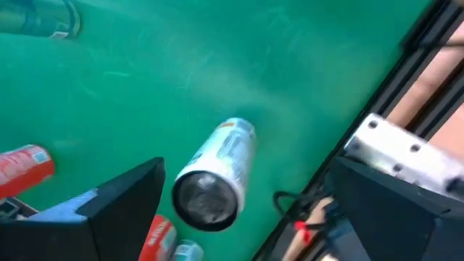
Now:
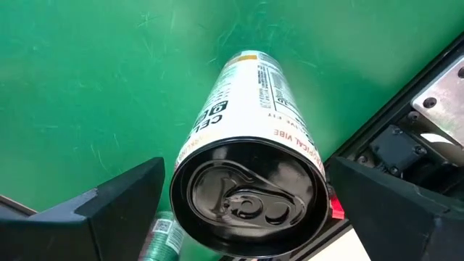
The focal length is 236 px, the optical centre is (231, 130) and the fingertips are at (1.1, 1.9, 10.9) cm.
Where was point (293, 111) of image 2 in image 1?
[232, 159]
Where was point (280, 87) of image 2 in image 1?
[236, 146]
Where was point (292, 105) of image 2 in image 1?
[237, 156]
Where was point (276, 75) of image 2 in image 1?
[239, 137]
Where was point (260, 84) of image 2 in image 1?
[222, 145]
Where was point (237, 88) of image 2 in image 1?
[210, 147]
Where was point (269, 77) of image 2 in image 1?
[232, 140]
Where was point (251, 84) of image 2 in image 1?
[218, 145]
